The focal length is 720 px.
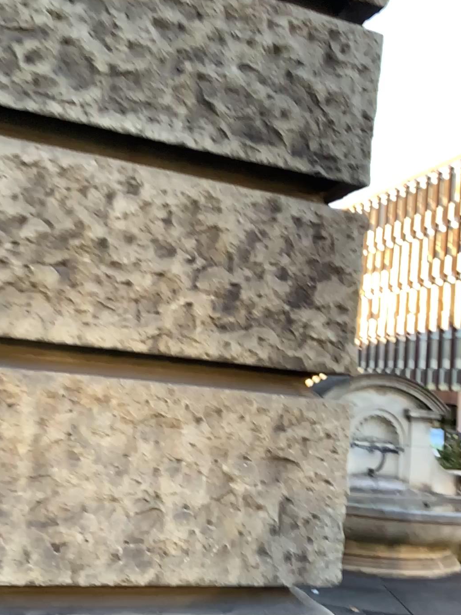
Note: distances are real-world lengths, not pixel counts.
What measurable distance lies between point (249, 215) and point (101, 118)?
0.42 meters

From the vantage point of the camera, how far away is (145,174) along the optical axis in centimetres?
170

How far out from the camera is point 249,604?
5.63ft

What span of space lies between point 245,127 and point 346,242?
1.29 ft

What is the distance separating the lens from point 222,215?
5.76 feet

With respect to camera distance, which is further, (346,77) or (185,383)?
(346,77)

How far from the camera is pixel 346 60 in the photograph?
6.33 feet

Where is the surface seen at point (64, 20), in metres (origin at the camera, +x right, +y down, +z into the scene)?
(-0.39, -0.67, 1.67)

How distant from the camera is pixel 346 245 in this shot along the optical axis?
1.86m

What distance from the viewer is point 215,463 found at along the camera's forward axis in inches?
66.7

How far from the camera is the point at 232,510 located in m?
1.70

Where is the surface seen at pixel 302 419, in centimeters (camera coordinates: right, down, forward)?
(18, 28, 177)

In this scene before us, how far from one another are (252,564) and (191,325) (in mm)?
576

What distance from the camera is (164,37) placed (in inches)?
68.7

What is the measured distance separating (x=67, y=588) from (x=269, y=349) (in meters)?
0.70

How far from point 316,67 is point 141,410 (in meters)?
1.01

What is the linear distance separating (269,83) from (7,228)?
0.76 meters

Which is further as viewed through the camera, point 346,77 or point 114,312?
point 346,77

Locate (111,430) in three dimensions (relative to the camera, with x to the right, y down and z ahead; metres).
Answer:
(-0.27, 0.27, 1.62)

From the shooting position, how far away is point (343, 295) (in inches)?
72.9
